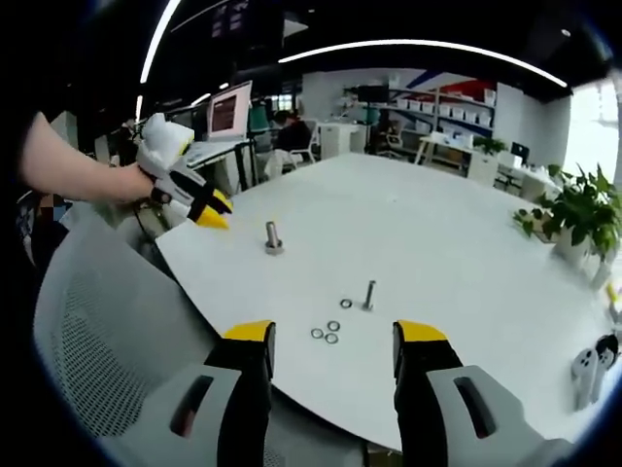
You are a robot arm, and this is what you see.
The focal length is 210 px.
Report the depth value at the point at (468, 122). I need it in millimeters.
The depth is 3510 mm.

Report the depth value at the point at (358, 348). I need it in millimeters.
The depth is 243 mm.

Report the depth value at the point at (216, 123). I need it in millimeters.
The depth is 773 mm.

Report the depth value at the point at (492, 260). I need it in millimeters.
The depth is 372 mm.

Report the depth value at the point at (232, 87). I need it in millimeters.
The depth is 652 mm.

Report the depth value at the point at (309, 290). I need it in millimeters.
The depth is 336 mm.

